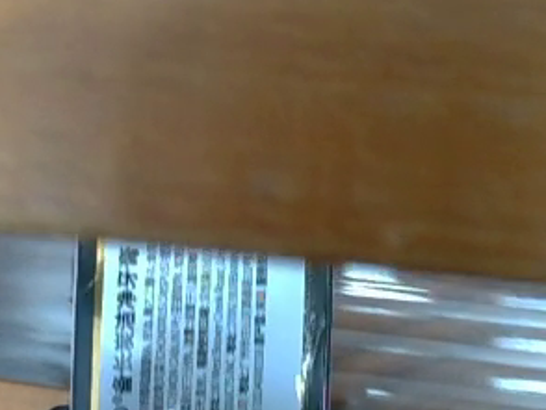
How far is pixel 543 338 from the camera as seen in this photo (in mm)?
181

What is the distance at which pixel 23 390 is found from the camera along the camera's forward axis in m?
0.16

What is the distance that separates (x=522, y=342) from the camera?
18.1 cm

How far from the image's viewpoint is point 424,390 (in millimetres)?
179

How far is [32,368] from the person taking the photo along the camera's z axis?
18.7cm

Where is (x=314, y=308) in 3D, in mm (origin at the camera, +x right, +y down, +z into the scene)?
(7, 18, 125)

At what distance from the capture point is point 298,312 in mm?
124

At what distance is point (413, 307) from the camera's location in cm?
18.4

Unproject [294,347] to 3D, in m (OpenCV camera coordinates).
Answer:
(0.004, 0.025, 0.123)

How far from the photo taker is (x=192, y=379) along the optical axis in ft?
0.40

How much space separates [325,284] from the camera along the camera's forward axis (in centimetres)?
12.7

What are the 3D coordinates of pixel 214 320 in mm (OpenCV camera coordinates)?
(-10, 20, 124)
